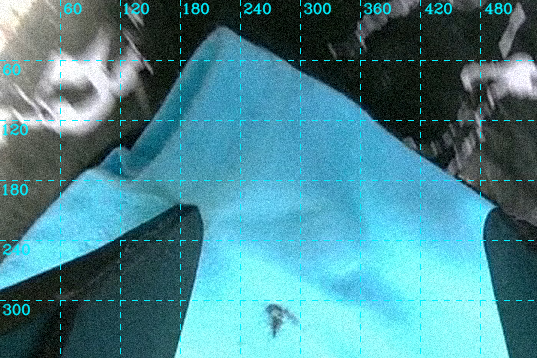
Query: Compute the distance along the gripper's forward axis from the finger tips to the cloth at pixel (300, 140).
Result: 1.2 centimeters
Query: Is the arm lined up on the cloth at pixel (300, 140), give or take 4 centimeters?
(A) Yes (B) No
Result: A
